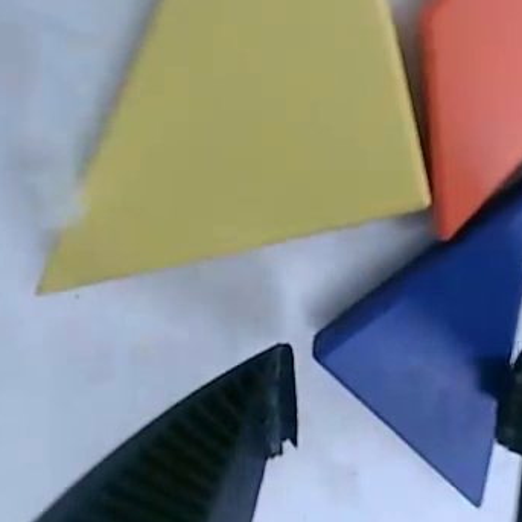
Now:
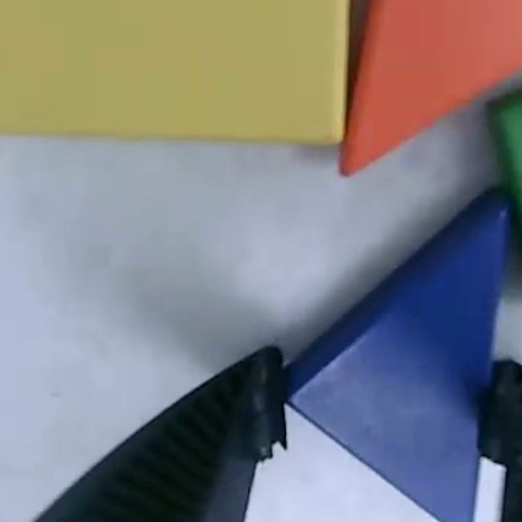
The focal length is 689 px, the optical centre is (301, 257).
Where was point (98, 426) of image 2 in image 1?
hidden
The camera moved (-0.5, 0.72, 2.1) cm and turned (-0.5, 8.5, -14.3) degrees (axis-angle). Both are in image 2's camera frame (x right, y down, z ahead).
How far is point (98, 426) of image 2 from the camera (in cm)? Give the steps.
Same point in image 1: hidden, so can't triangulate
Depth ≈ 14.3 cm
